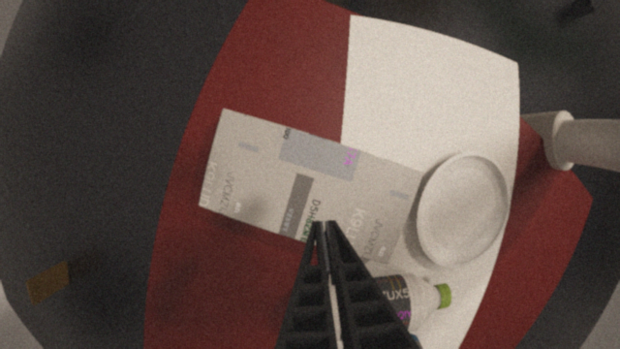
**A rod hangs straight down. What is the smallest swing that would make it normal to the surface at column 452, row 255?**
23°

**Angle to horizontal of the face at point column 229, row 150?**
0°

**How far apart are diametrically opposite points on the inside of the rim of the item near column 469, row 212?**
13.1 centimeters

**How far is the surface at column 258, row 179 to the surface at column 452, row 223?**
22.3 centimeters

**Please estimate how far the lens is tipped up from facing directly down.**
7°

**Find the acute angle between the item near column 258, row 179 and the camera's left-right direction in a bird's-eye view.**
18°

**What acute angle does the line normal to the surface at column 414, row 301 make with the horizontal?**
52°

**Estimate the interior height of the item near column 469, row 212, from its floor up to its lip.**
1.0 centimeters

